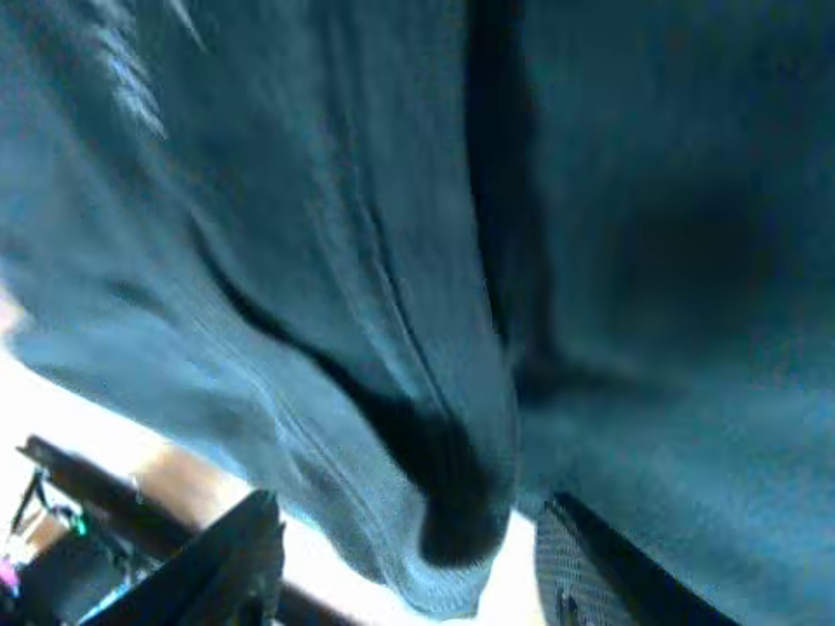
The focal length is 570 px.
Which direction and how far sideways to align the fingertips with the dark cloth located at 660,338? Answer: 1.7 inches right
Report the dark cloth located at 660,338's offset above or below the gripper's aim line in the gripper's frame. Answer: 1.1 inches up
Depth estimate for the dark cloth located at 660,338, please. Answer: approx. 3.8 inches
